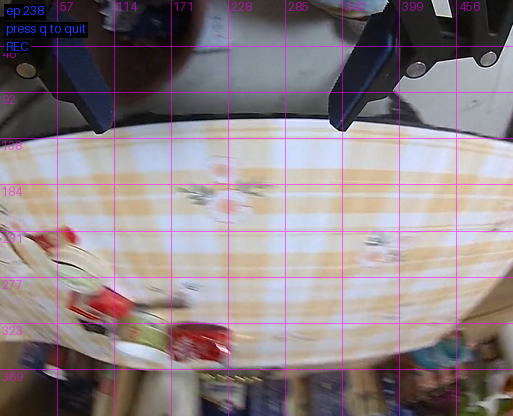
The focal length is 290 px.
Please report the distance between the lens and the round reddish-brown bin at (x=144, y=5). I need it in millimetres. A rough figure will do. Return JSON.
{"value_mm": 354}
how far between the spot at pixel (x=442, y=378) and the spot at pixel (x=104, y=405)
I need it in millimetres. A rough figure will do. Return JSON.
{"value_mm": 863}
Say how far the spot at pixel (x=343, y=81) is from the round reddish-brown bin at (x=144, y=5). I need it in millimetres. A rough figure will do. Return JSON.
{"value_mm": 434}
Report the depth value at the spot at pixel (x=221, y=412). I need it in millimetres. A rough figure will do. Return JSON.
{"value_mm": 721}
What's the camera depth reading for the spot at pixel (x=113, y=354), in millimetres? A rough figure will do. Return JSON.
{"value_mm": 568}
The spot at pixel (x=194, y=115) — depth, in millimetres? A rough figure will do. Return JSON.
{"value_mm": 200}
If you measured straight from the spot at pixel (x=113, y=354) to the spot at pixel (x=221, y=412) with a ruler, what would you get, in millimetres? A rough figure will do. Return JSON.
{"value_mm": 393}
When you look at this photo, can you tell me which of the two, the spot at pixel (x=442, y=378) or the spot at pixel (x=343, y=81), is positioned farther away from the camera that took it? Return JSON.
{"value": "spot at pixel (x=442, y=378)"}
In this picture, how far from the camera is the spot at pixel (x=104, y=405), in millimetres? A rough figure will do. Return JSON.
{"value_mm": 519}
